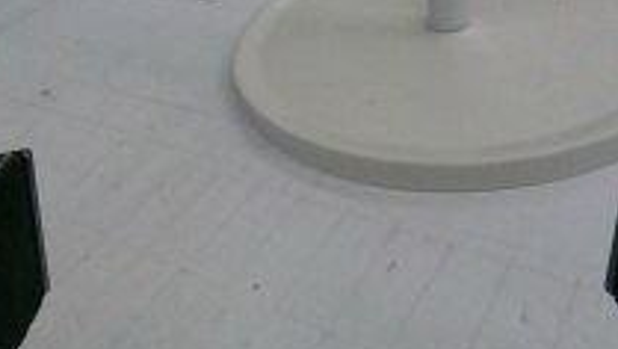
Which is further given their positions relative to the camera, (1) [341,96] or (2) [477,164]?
(1) [341,96]

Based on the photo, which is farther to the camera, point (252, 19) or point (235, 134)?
point (252, 19)

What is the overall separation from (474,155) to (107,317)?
0.447 ft

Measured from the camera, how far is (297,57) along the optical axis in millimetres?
301

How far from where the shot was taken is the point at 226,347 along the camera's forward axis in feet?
0.64

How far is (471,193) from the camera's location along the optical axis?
0.757 ft

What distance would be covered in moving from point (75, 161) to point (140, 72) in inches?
2.95

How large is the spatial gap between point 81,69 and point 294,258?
203mm

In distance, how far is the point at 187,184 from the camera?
0.847ft

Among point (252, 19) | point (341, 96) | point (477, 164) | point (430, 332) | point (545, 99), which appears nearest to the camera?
point (430, 332)

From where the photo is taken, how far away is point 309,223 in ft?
0.76

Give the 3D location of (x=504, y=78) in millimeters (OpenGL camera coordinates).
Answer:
(77, 39, -262)

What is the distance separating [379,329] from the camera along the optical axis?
193mm

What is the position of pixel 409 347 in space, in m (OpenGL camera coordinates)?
(0.028, -0.049, -0.187)

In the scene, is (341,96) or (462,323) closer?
(462,323)

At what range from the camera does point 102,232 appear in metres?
0.24

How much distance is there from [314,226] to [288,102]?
6.5 centimetres

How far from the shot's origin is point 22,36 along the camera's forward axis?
0.40 m

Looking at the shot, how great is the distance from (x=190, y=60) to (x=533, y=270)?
0.21m

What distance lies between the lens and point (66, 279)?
0.743 feet

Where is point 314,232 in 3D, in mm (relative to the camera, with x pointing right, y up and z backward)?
(2, -20, -227)

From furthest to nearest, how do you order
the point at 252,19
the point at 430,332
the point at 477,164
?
the point at 252,19 > the point at 477,164 > the point at 430,332

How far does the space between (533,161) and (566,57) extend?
2.60 inches
